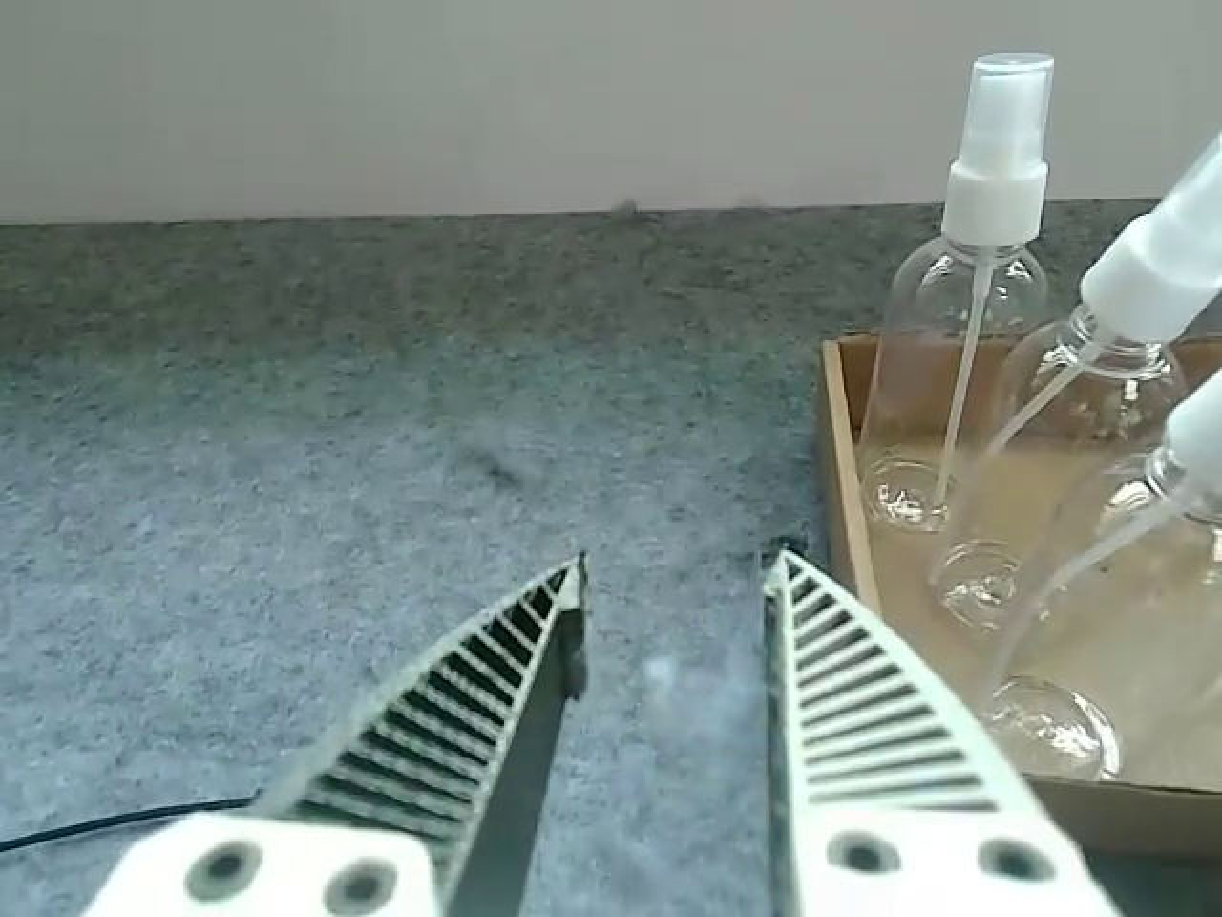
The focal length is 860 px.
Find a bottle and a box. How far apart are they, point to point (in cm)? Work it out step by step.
Bottle: at (969, 285), depth ≈ 22.1 cm
Box: at (1104, 816), depth ≈ 19.1 cm
Offset across the image ≈ 12.5 cm
Depth offset = 22.1 − 19.1 = 3.0 cm
Distance = √(offset across the image² + depth offset²) = √(12.5² + 3.0²) = 12.9 cm
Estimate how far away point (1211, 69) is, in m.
0.381
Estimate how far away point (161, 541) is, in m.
0.296
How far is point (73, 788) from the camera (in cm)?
23.4
